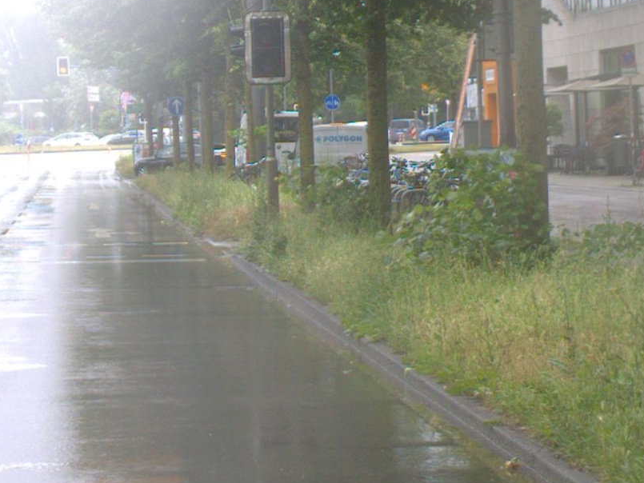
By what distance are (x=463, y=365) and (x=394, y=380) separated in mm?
2654

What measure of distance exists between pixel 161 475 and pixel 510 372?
136 feet

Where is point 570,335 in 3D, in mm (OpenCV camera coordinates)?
(1377, 515, 15239)

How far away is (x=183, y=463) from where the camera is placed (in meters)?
55.7

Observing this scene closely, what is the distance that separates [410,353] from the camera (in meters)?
18.1

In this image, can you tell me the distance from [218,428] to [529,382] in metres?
41.3

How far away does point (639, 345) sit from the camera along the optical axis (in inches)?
572

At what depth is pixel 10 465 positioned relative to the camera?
182ft

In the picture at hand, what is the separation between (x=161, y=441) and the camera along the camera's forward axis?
183 ft

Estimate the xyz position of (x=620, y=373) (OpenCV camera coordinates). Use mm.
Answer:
(1466, 644, 13556)

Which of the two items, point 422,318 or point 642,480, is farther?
point 422,318

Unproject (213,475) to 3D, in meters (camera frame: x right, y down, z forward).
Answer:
(-2.20, 4.71, 55.70)

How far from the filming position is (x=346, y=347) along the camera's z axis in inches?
794

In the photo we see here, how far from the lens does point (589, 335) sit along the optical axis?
1517cm

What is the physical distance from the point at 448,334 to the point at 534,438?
4240 millimetres

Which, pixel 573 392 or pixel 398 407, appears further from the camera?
pixel 398 407

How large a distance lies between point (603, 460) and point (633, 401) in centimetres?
80

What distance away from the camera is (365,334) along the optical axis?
2014 cm

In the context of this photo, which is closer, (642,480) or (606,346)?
(642,480)

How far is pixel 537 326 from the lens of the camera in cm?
1670

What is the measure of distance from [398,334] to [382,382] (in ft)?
2.93

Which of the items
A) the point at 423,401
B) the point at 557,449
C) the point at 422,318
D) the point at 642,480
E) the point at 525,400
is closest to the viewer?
the point at 642,480

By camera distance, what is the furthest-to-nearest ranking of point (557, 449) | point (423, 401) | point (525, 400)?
point (423, 401) > point (525, 400) > point (557, 449)
